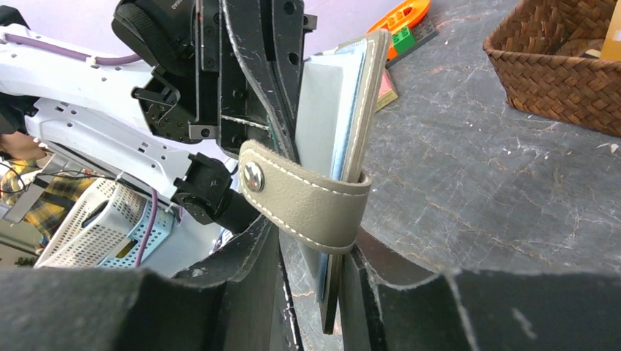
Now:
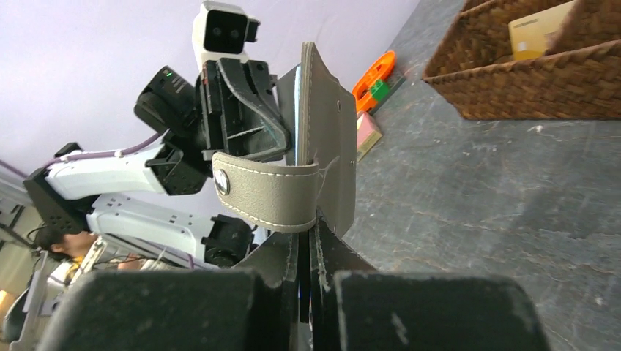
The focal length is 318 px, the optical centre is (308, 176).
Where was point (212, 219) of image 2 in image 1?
[190, 157]
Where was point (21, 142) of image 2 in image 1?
out of view
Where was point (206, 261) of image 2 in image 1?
[172, 200]
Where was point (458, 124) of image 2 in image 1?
[500, 111]
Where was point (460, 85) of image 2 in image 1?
[536, 72]
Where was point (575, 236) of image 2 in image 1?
out of view
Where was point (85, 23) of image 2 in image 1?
out of view
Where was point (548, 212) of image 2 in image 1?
[610, 257]
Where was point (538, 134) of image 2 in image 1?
[612, 154]
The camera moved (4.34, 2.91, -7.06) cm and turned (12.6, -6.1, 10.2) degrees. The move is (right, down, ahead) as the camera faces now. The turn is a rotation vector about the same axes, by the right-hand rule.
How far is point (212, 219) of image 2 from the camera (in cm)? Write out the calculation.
Same point in image 1: (190, 157)
Lens distortion: small
Corrected for the turn = (190, 157) rotated by (-12.6, 6.1, -10.2) degrees = (230, 245)
Parallax in y = 245 - 219 = 26 px
Pixels from centre = 245 - 176 = 69 px
Depth = (focal length * move down - pixels from centre * move ahead) / parallax = (318 * 2.91 - 69 * (-7.06)) / 26 = (925.38 - (-487.14)) / 26 = 1412.52 / 26 = 54.3 cm
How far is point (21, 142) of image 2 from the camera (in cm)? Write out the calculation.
Same point in image 1: out of view, so can't triangulate
Depth by eye ≈ 72.1 cm
